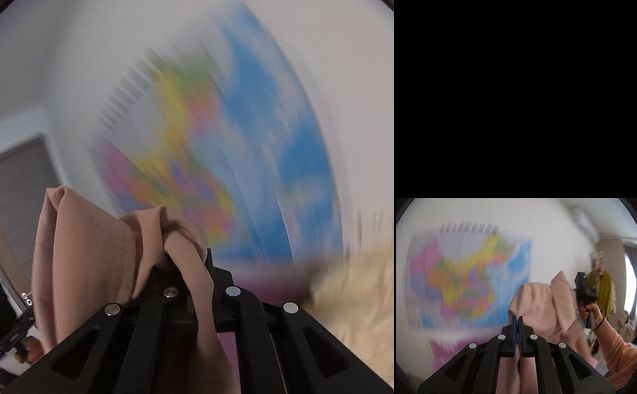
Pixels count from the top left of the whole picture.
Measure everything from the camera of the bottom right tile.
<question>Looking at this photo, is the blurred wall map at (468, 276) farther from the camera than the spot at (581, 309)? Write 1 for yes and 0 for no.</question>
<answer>1</answer>
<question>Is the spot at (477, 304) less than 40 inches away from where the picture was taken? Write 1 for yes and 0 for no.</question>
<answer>1</answer>
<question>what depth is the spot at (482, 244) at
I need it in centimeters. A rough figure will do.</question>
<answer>45 centimeters.</answer>
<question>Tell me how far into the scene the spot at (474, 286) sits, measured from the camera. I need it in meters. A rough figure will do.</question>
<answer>0.48 meters.</answer>
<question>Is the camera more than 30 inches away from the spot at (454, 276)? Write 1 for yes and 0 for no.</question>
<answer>0</answer>
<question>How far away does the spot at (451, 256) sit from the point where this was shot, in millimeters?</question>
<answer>389 millimeters.</answer>
